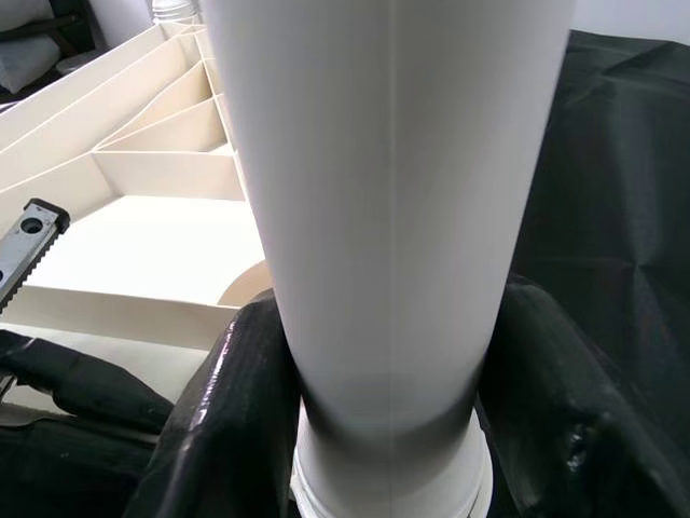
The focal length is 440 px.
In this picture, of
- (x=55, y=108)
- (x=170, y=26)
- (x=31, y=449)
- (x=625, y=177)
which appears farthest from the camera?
(x=170, y=26)

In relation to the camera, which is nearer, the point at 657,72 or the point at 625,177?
the point at 625,177

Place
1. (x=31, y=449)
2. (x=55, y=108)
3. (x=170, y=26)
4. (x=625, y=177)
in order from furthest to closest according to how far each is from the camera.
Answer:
(x=170, y=26) > (x=55, y=108) > (x=625, y=177) > (x=31, y=449)

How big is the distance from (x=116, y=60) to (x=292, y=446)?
438 mm

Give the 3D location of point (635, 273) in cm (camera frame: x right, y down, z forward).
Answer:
(13.4, 0.9, 20.0)

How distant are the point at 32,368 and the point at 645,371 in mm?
222

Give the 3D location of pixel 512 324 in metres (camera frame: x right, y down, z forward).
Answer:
(0.026, 0.011, 0.067)

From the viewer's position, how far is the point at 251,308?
7.2 centimetres

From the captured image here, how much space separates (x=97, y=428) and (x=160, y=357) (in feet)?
0.165

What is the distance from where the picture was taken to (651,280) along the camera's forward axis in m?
0.198

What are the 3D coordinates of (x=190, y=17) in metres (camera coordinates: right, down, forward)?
(-0.188, -0.286, 0.529)

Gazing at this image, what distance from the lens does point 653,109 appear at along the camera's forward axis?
30.5cm

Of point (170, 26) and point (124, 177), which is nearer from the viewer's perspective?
point (124, 177)

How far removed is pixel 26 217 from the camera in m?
0.149

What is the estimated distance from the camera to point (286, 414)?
6.6 cm

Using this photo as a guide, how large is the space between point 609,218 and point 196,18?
51.3 centimetres

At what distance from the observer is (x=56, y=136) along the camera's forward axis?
298 millimetres

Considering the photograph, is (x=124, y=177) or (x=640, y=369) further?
(x=124, y=177)

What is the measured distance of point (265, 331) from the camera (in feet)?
0.217

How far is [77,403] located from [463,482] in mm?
128

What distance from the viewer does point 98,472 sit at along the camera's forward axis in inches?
5.15

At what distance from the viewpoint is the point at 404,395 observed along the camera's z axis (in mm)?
63
